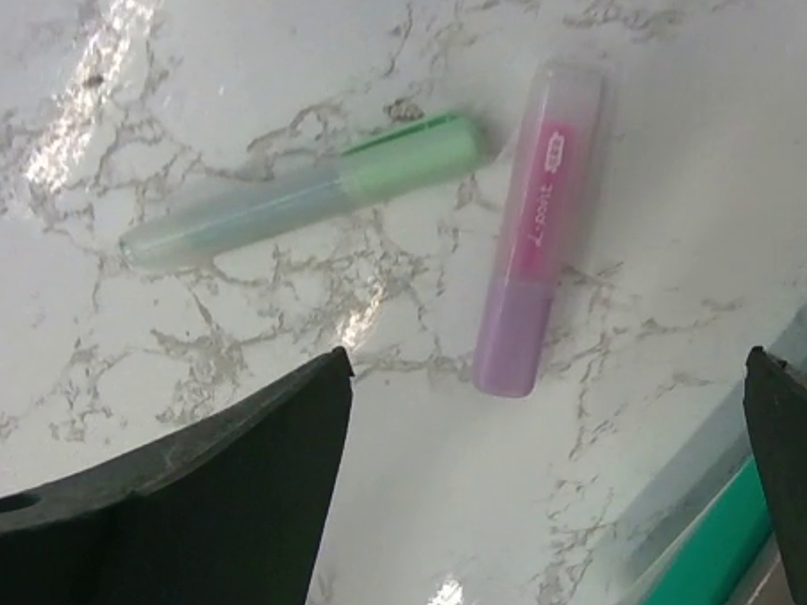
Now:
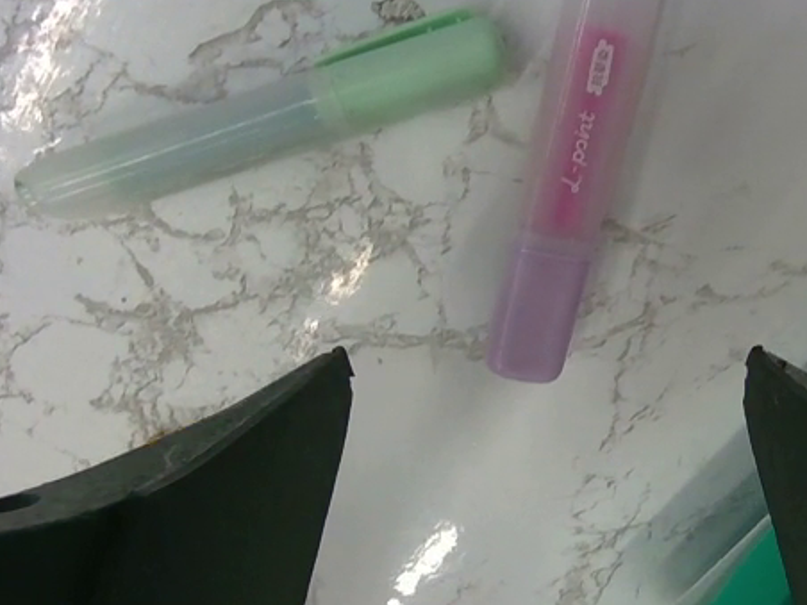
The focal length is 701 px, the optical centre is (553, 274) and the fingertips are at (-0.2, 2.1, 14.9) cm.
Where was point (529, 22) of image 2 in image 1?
[502, 118]
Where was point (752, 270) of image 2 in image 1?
[687, 306]
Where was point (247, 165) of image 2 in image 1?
[287, 228]
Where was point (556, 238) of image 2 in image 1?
[524, 281]
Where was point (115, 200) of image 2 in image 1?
[187, 256]
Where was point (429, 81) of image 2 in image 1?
[426, 164]
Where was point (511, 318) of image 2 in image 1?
[491, 345]
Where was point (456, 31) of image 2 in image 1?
[446, 128]
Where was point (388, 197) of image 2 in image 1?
[395, 251]
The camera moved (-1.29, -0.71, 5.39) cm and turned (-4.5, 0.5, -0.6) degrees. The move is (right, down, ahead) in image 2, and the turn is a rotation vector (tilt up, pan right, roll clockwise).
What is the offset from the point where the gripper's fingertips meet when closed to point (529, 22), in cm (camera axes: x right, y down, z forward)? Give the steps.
Match in image 1: (502, 118)
Lens distortion: small
Corrected for the turn = (502, 118) rotated by (4.5, -0.5, 0.6) degrees = (497, 58)
Parallax in y = 58 - 22 = 36 px
Pixels from centre = 58 - 274 = -216 px
Depth = (focal length * move down - pixels from centre * move ahead) / parallax = (701 * (-0.71) - (-216) * 5.39) / 36 = (-497.71 - (-1164.24)) / 36 = 666.53 / 36 = 18.5 cm
Right of the camera = (x - centre x) * depth / focal length = (529 - 553) * 18.5 / 701 = -0.6 cm
Down from the camera = (y - centre y) * depth / focal length = (22 - 274) * 18.5 / 701 = -6.7 cm
Offset = (right, down, depth) - fingertips = (-0.6, -6.7, 18.5) - (-0.2, 2.1, 14.9) = (-0.4, -8.8, 3.6) cm
If I closed now, would that point be between the fingertips? no
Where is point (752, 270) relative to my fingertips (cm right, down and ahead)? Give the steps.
Match in image 1: (687, 306)
Lens distortion: small
Corrected for the turn = (687, 306) rotated by (4.5, -0.5, 0.6) degrees = (681, 252)
Parallax in x = 681 - 752 = -71 px
Pixels from centre = 681 - 553 = 128 px
Depth = (focal length * move right - pixels from centre * move ahead) / parallax = (701 * (-1.29) - 128 * 5.39) / (-71) = (-904.29 - 689.92) / (-71) = -1594.21 / (-71) = 22.5 cm
Right of the camera = (x - centre x) * depth / focal length = (752 - 553) * 22.5 / 701 = 6.4 cm
Down from the camera = (y - centre y) * depth / focal length = (270 - 274) * 22.5 / 701 = -0.1 cm
Offset = (right, down, depth) - fingertips = (6.4, -0.1, 22.5) - (-0.2, 2.1, 14.9) = (6.6, -2.2, 7.6) cm
If I closed now, would that point be between the fingertips? no
